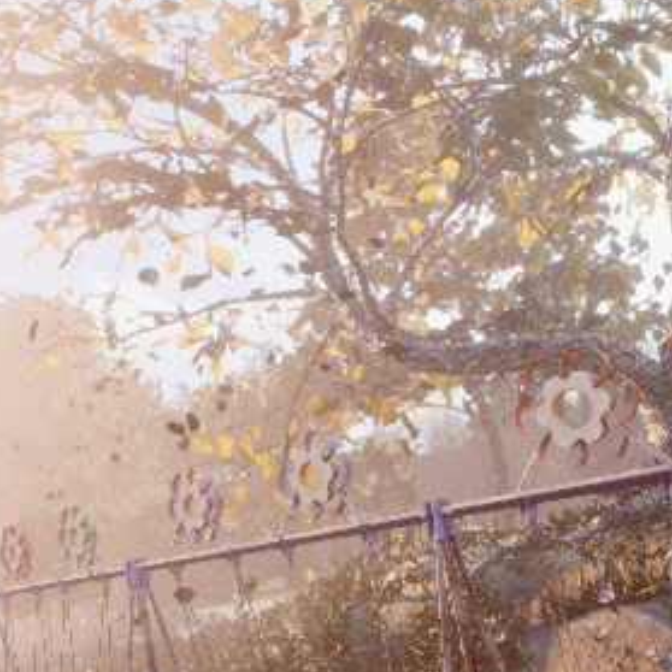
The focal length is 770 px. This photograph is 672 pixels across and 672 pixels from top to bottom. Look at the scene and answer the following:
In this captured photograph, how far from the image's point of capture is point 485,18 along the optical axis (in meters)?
19.0

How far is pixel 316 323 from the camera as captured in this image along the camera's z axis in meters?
44.6

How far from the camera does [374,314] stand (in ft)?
72.5

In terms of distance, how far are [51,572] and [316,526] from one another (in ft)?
64.4

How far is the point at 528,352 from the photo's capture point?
836 inches

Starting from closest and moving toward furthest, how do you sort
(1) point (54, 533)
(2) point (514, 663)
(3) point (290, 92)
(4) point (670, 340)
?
1. (2) point (514, 663)
2. (4) point (670, 340)
3. (3) point (290, 92)
4. (1) point (54, 533)

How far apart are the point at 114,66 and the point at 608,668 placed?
17.3m

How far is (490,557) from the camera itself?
19.4 meters

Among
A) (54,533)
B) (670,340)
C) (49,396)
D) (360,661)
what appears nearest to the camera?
(360,661)

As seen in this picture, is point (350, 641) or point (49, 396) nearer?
point (350, 641)

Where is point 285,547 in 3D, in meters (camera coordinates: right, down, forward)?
(-0.68, 2.79, 9.76)

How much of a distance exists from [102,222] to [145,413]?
1605 inches

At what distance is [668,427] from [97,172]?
61.5 feet

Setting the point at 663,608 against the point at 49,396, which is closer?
the point at 663,608

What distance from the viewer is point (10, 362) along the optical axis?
5803cm

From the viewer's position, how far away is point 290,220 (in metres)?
20.5

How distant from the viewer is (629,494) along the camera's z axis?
21.3 m

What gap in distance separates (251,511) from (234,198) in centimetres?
4415

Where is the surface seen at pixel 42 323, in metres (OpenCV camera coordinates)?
(-23.05, -0.70, 59.31)

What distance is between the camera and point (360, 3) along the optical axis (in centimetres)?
1786

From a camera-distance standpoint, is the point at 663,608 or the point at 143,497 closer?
the point at 663,608

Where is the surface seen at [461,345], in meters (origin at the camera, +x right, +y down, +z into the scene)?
(3.41, 0.39, 21.78)

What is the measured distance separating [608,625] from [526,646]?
5.84 feet
